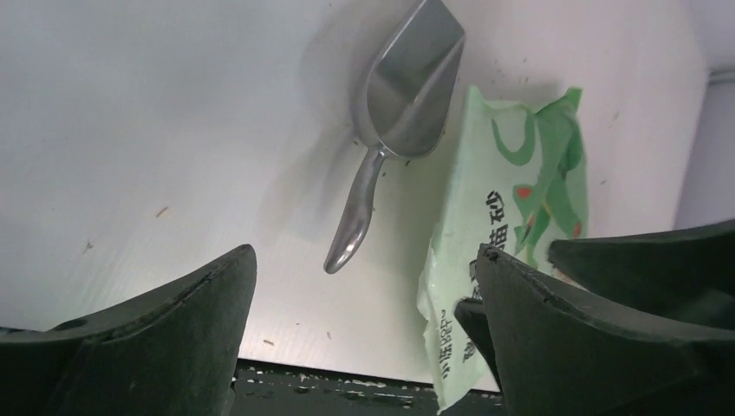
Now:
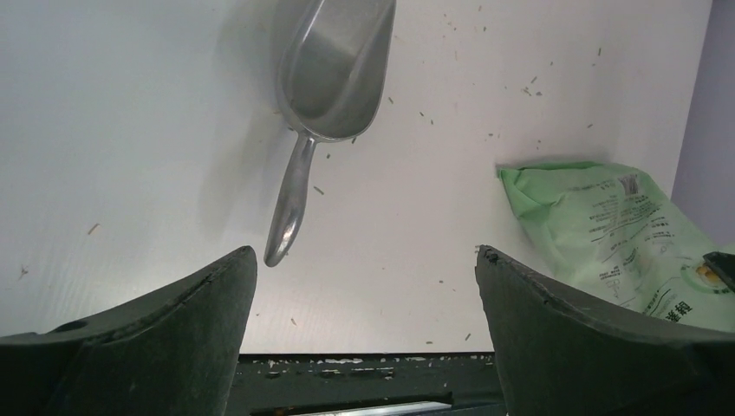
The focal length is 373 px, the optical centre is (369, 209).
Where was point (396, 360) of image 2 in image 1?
[416, 389]
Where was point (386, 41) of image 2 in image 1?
[453, 75]
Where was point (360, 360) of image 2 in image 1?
[383, 385]
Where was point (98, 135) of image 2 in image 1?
[185, 120]
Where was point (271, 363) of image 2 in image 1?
[302, 377]
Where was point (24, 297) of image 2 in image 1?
[84, 273]
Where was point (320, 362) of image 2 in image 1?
[347, 382]
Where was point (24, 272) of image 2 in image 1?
[89, 246]
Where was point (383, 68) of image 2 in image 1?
[449, 99]
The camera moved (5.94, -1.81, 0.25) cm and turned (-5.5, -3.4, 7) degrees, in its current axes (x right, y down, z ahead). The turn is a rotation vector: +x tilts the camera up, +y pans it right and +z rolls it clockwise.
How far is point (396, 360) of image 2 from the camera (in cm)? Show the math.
In image 1: (416, 389)
Lens distortion: small
With the camera's turn undone = (416, 389) rotated by (5.5, 3.4, -7) degrees = (455, 340)
Disparity in x = 455 - 396 = 59 px
Pixels from centre = 455 - 369 = 86 px
Depth = (focal length * move right - pixels from centre * move ahead) / disparity = (373 * 5.94 - 86 * 0.25) / 59 = (2215.62 - 21.5) / 59 = 2194.12 / 59 = 37.2 cm
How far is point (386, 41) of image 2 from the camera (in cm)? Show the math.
In image 1: (453, 75)
Lens distortion: small
With the camera's turn undone = (453, 75) rotated by (5.5, 3.4, -7) degrees = (460, 19)
Disparity in x = 460 - 386 = 74 px
Pixels from centre = 460 - 369 = 91 px
Depth = (focal length * move right - pixels from centre * move ahead) / disparity = (373 * 5.94 - 91 * 0.25) / 74 = (2215.62 - 22.75) / 74 = 2192.87 / 74 = 29.6 cm
